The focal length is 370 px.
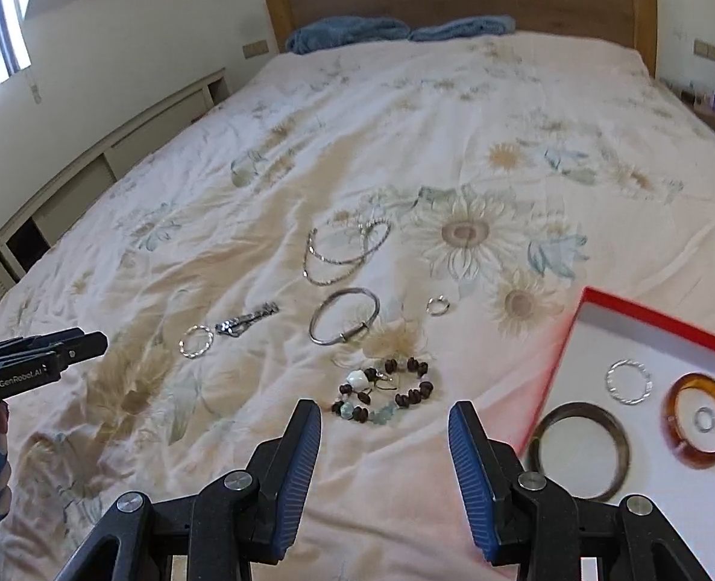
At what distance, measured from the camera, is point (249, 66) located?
185.7 cm

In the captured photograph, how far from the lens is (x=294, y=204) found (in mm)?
481

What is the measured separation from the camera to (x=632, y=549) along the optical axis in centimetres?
4.5

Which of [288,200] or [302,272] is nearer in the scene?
[302,272]

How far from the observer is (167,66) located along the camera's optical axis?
152.4 centimetres

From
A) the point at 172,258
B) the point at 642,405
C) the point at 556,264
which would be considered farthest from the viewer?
the point at 172,258

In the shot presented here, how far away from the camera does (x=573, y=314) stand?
0.898 feet

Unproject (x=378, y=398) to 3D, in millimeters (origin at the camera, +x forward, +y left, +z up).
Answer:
(273, -15, -81)

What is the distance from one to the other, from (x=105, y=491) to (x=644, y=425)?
17.83 inches

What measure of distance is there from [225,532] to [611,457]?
24.5 centimetres

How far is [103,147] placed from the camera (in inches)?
51.78

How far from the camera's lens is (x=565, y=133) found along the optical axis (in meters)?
0.53

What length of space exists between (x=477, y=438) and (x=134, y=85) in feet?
6.61

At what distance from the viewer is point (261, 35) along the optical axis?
169.3cm

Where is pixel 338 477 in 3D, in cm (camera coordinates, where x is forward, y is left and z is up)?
(23.5, 1.5, -12.9)

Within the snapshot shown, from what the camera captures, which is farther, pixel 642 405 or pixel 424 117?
pixel 424 117

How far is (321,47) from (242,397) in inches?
56.30
